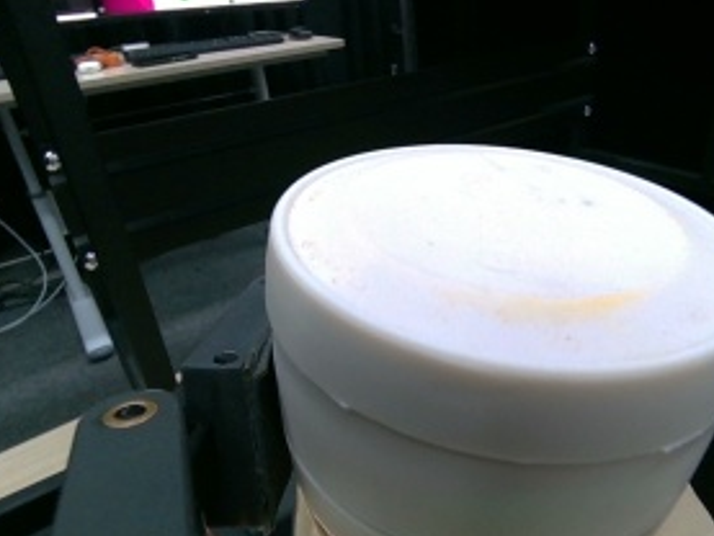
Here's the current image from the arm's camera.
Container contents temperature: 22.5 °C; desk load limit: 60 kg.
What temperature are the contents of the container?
22.5 °C
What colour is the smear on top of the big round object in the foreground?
The smear is yellowish-orange.
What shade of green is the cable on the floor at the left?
It isn't green; it's white or pale grey.
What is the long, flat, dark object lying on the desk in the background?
It is a computer keyboard.
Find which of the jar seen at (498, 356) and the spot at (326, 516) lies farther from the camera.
spot at (326, 516)
